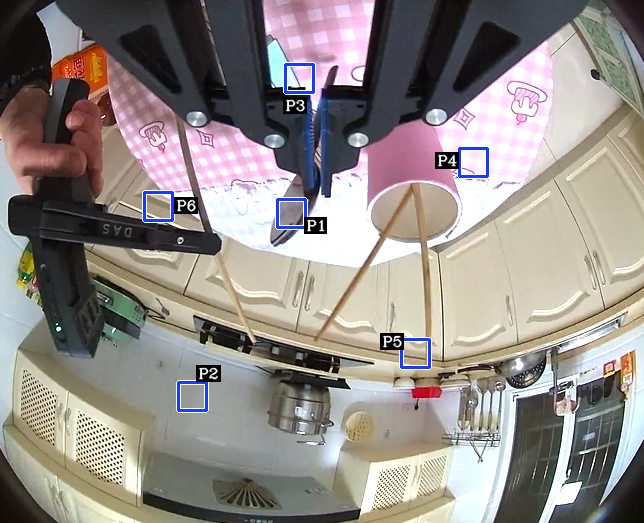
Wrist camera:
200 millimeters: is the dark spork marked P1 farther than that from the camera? No.
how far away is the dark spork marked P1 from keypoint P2 1338 millimeters.
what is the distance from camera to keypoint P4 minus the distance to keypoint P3 46 millimeters.
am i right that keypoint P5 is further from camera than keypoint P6 Yes.
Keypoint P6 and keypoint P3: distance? 840 millimeters.
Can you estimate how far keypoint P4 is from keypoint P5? 1020 millimeters.
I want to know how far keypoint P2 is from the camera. 1037 millimeters.
